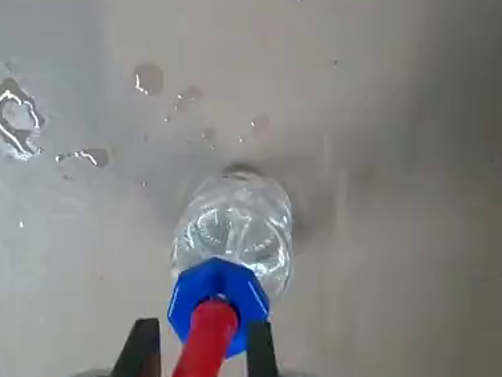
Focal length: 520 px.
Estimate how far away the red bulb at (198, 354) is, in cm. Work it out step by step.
Physical size ~ 1.2 cm
Edges: (183, 350), (220, 362)
Size in the image = sqrt((220 - 183)**2 + (362 - 350)**2) = 39 px
Distance from the camera = focal length * physical size / size in the image = 520 * 1.2 / 39 = 16.0 cm
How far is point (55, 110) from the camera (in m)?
0.28
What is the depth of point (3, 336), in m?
0.32
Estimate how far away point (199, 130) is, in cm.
27.4
